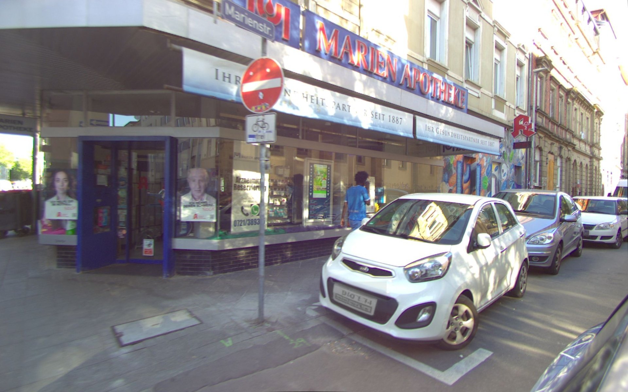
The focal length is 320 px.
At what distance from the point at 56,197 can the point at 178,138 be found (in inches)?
92.1

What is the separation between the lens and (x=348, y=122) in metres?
5.19

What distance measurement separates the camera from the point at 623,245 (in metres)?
9.43

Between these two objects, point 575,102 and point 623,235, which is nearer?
point 623,235

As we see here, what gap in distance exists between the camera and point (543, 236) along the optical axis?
20.0 ft

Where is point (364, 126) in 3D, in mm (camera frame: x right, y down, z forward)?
(916, -1058, 5430)

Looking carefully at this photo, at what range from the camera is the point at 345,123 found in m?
5.04

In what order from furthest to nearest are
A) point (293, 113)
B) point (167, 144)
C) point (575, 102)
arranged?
point (575, 102) > point (167, 144) > point (293, 113)

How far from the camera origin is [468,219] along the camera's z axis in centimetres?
369

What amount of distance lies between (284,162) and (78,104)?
3926 millimetres

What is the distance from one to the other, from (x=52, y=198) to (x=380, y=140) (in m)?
8.14

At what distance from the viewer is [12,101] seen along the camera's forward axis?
629 cm

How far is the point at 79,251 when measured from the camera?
5.36 m

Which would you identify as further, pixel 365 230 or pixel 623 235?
pixel 623 235

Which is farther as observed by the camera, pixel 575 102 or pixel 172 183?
pixel 575 102

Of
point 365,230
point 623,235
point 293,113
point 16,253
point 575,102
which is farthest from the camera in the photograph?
point 575,102

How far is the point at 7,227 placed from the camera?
8830 millimetres

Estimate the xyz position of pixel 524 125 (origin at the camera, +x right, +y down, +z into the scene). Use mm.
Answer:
(9131, -2725, 13825)

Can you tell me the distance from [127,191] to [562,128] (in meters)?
23.7

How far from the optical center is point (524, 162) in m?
15.6

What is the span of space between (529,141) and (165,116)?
1405cm

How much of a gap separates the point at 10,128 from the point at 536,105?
19505 mm

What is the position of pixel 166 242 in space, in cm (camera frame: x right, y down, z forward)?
(-231, 78, 524)
